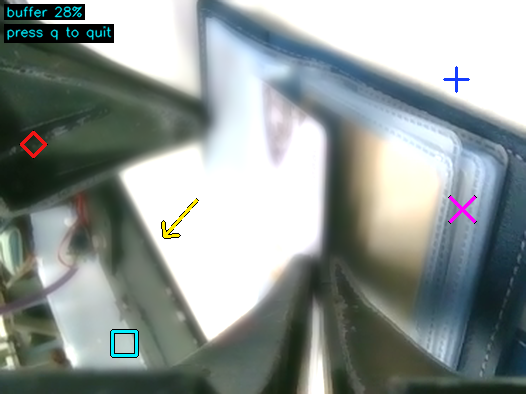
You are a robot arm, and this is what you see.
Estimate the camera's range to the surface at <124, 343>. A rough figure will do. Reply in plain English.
In camera coordinates, the surface at <124, 343> has a depth of 50cm.
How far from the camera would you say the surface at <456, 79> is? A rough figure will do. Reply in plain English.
Along the camera's viewing axis, the surface at <456, 79> is 11cm out.
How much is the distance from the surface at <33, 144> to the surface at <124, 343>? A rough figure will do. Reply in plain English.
The direct distance between the surface at <33, 144> and the surface at <124, 343> works out to 33cm.
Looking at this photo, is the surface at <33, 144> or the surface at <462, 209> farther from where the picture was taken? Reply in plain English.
Given the surface at <33, 144> and the surface at <462, 209>, the farther one from the lens is the surface at <33, 144>.
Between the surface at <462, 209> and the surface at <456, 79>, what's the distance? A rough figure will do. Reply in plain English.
Between the surface at <462, 209> and the surface at <456, 79>, the distance is 3cm.
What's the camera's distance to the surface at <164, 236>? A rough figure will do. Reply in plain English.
The estimated depth of the surface at <164, 236> from the camera is 33cm.
